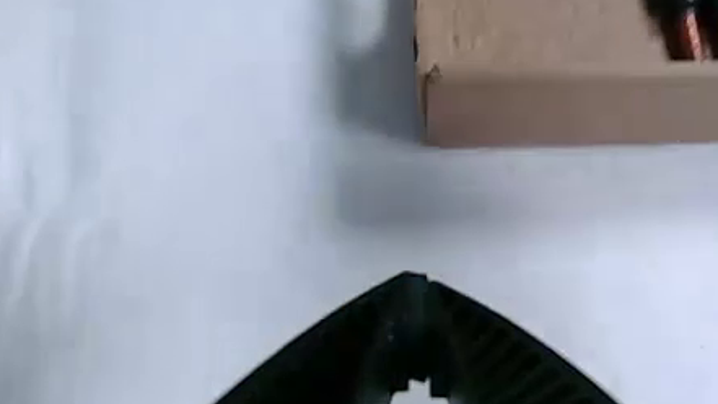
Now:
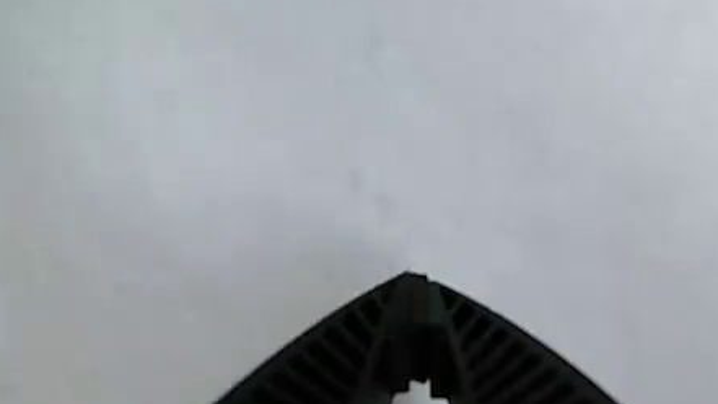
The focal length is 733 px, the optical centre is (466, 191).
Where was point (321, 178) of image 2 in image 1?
hidden
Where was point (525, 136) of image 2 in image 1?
hidden
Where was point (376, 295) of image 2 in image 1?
on the gripper
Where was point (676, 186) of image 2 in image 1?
hidden
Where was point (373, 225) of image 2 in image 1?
out of view
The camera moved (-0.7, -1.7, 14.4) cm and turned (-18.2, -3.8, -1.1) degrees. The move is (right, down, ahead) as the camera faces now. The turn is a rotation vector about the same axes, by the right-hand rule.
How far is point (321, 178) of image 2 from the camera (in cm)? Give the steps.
Match in image 1: hidden, so can't triangulate
Depth ≈ 14.0 cm
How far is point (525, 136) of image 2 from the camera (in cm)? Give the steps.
Match in image 1: hidden, so can't triangulate
Depth ≈ 14.1 cm
